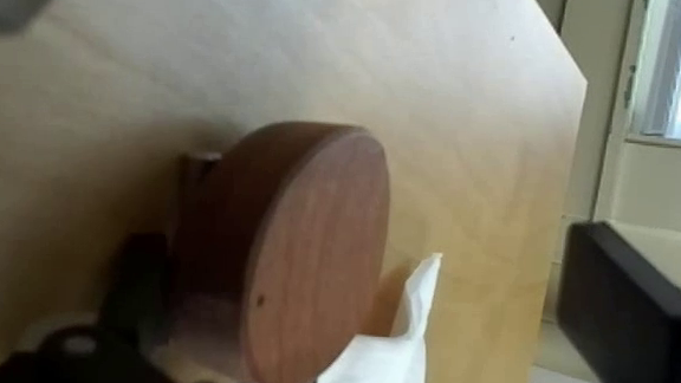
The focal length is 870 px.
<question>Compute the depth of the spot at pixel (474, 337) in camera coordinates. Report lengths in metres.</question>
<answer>0.436</answer>
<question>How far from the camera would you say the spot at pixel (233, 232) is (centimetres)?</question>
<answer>14.6</answer>
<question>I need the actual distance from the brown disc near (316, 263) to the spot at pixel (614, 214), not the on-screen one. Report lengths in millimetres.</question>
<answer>1103</answer>
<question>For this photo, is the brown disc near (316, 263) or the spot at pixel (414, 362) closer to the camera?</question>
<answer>brown disc near (316, 263)</answer>
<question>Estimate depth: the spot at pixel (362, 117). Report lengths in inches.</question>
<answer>9.9</answer>
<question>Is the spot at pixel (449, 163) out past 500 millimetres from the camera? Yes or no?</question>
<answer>No</answer>
